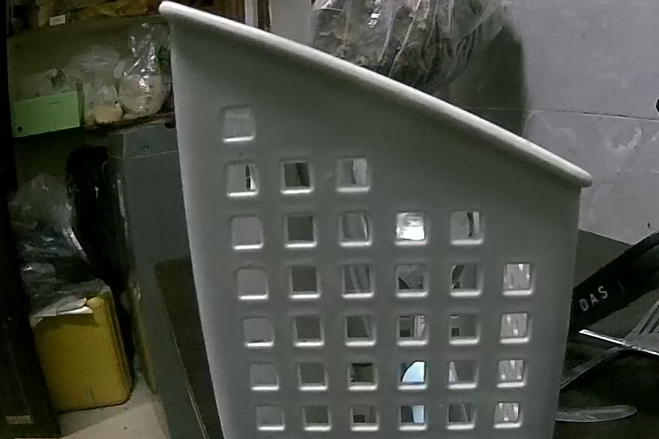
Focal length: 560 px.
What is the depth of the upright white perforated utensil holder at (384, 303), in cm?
9.6
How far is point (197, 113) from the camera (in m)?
0.082
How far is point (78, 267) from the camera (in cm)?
152.2
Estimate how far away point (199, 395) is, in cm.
29.8
